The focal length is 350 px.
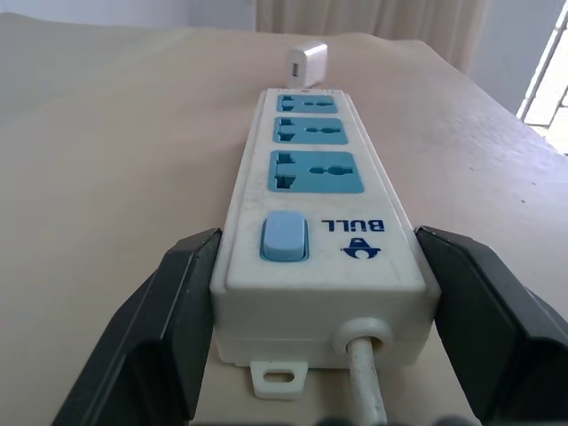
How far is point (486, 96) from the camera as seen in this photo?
1.076ft

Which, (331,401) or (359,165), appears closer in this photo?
(331,401)

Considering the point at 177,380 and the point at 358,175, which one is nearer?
the point at 177,380

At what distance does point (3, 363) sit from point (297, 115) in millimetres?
149

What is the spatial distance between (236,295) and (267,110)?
0.406ft

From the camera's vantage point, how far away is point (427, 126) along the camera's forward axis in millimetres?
258

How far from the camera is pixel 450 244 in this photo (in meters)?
0.082

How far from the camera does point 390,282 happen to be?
0.275 feet

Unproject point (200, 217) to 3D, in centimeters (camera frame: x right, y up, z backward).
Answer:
(-3.7, -0.2, -15.3)

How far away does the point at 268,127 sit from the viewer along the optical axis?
16.3cm

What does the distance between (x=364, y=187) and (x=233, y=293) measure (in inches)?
2.39

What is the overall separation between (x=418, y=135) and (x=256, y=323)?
0.202 m

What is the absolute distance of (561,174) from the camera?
20.2 cm

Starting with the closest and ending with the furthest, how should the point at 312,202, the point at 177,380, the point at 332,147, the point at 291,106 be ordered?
the point at 177,380
the point at 312,202
the point at 332,147
the point at 291,106

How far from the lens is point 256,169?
0.423 feet

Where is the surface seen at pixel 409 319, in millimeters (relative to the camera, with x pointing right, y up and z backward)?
(32, -27, -88)

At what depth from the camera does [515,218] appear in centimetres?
16.3
